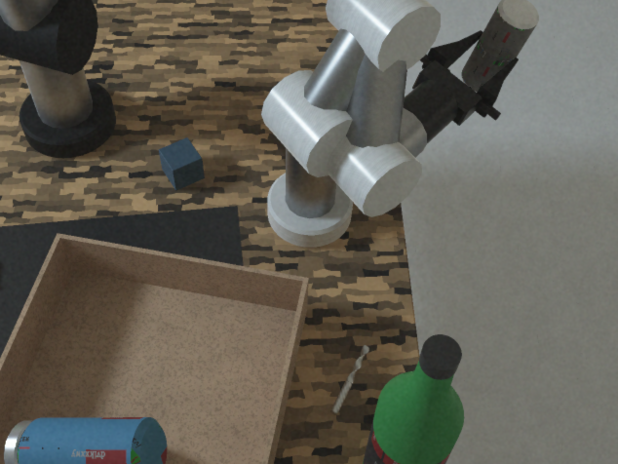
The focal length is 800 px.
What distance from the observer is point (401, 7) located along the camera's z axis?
79.3 cm

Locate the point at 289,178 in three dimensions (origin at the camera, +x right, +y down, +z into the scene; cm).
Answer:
(-2.4, -6.4, 96.7)

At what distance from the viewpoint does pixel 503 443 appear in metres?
1.743

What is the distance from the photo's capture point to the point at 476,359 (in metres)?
1.854

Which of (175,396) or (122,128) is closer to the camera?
(175,396)

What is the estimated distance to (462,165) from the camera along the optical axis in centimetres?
218.4

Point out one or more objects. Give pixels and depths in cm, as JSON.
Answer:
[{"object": "can", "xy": [500, 40], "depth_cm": 99.5}, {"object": "block", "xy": [181, 164], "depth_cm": 104.1}, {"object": "jar", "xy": [87, 451], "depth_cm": 72.8}]

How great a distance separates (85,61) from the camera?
100.9cm

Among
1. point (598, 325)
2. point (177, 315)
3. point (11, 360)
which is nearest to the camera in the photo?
point (11, 360)

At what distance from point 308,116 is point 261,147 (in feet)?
0.849

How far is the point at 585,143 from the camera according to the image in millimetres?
2241

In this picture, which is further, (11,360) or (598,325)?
(598,325)

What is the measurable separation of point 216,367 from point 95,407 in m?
0.141

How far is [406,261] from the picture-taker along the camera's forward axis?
1.016 metres

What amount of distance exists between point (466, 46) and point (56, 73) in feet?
1.706

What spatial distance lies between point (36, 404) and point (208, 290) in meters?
0.231

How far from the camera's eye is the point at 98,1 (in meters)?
1.285

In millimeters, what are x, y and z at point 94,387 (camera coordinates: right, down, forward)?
(-242, 175, 903)
